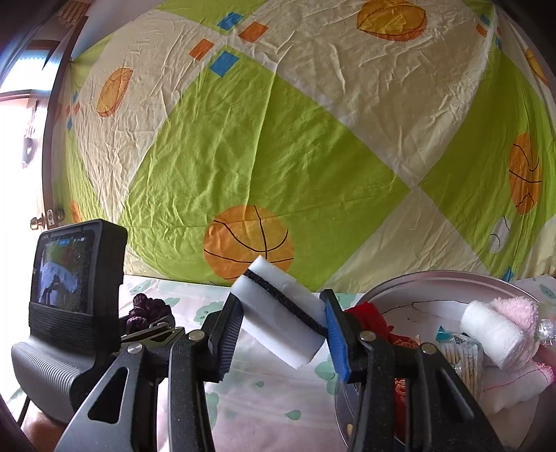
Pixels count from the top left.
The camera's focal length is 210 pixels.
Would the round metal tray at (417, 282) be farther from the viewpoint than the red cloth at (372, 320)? Yep
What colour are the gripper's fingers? Black
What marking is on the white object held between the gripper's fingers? It has a dark stripe running along it.
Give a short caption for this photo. Gripper holding a white item beside a filled round container
